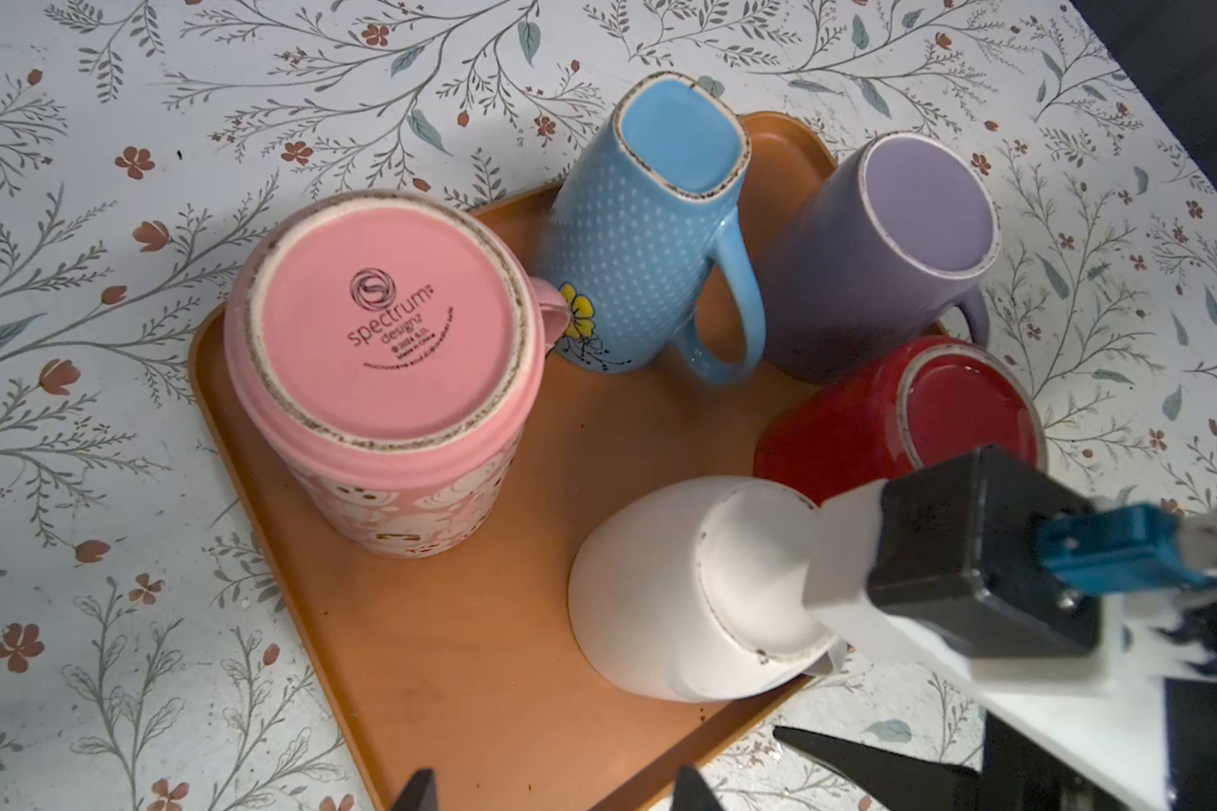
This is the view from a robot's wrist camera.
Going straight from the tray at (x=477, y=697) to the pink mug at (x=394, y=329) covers 6.0 in.
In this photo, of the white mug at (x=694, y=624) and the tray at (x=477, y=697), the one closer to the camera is the white mug.
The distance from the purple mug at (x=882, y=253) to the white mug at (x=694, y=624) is 6.9 in.
